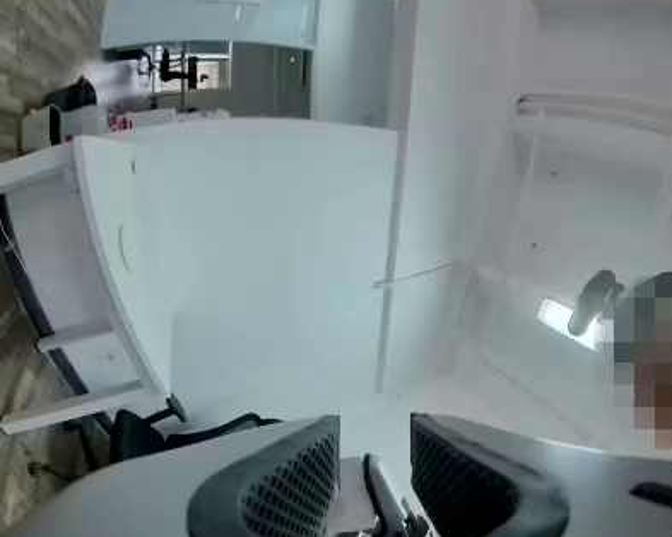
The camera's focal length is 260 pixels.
Camera-to-point at (532, 86) range? -> Around 1.62m
Camera-to-point at (366, 135) range? -> Around 1.43m
Camera-to-point at (279, 113) range? -> Around 5.17m
Camera-to-point at (197, 252) range? -> Around 1.26m
Camera-to-point at (536, 264) range? -> Around 1.93m
Camera-to-point at (575, 86) range? -> Around 1.29m
Any idea how far the point at (221, 358) is from the point at (197, 252)? -> Around 0.67m
How far off is the point at (532, 86) from the point at (536, 264)? -> Around 1.66m
